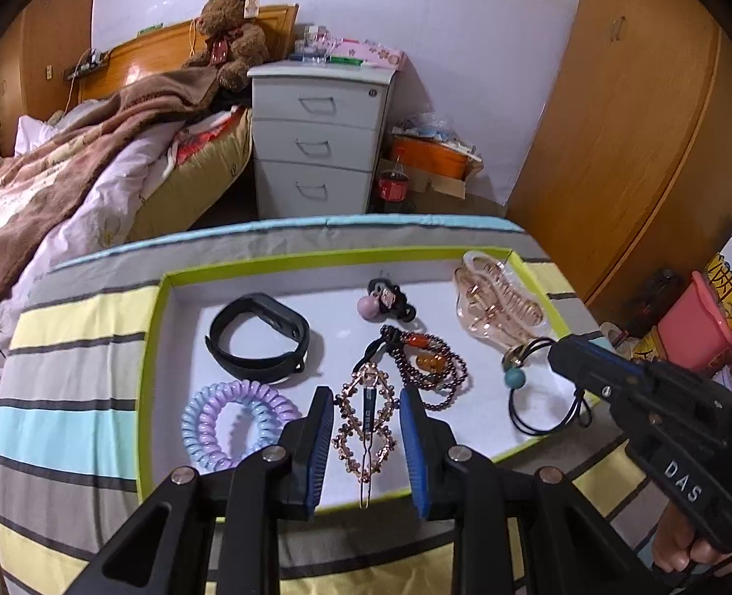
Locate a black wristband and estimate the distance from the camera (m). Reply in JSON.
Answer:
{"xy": [257, 334], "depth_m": 0.189}

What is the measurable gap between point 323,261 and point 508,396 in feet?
0.520

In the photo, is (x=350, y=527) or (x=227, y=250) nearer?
(x=350, y=527)

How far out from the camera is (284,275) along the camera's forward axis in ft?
0.671

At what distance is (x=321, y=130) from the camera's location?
2.563ft

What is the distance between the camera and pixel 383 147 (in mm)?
1033

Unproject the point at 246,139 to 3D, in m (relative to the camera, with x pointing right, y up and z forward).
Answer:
(-0.361, 0.488, 0.793)

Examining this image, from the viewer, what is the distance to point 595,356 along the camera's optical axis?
11.3cm

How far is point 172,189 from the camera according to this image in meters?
0.578

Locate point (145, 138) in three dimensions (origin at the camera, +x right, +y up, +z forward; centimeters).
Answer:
(-50.5, 37.9, 49.8)

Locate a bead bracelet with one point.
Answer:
(429, 366)

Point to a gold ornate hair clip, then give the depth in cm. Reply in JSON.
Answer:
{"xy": [366, 421], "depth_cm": 11.3}

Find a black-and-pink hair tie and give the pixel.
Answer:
(387, 302)

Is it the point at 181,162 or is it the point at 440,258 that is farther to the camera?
the point at 181,162

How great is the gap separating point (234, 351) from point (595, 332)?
1.053 ft

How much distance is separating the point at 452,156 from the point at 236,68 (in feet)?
2.614

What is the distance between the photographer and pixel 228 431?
0.144 meters

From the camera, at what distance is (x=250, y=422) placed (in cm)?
15.0

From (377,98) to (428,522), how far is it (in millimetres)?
866

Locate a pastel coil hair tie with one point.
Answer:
[231, 424]

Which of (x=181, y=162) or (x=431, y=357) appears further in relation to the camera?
(x=181, y=162)

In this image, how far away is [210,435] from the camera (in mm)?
131

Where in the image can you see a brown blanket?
(72, 163)
